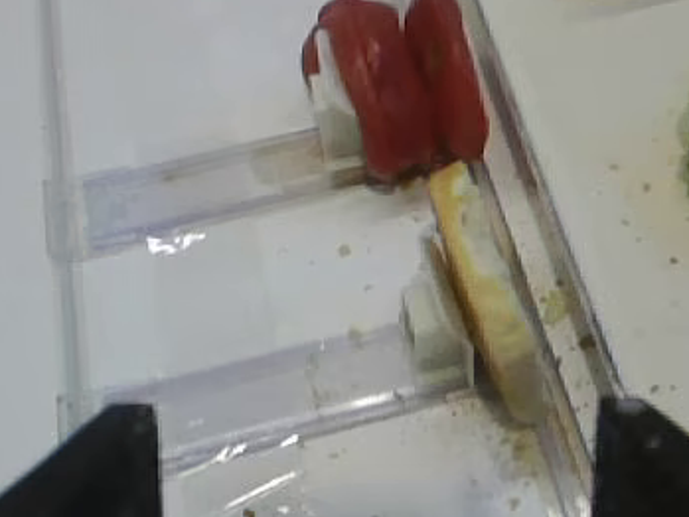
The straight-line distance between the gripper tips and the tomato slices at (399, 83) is 26.5cm.
